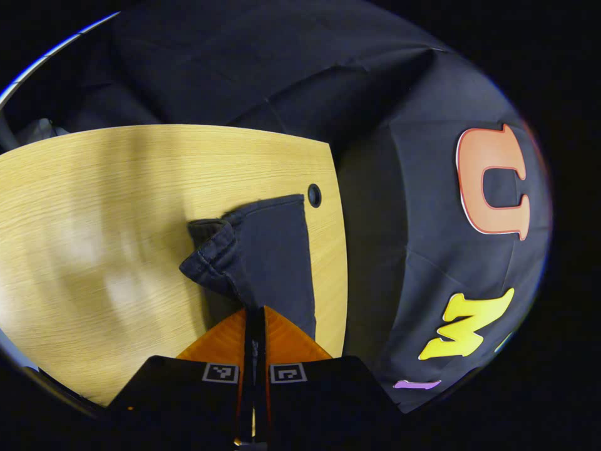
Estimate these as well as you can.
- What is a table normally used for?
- It gives a flat surface for working or putting things on.
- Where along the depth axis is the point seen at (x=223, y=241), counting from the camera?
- Roughly 0.156 m.
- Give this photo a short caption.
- Gripper over dark folded fabric on a table
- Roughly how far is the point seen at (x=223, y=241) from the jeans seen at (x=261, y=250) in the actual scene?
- Roughly 0.114 m.
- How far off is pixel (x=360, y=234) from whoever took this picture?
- Roughly 0.511 m.
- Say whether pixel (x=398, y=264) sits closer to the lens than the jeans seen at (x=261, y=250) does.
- No.
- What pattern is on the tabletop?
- Light wood grain
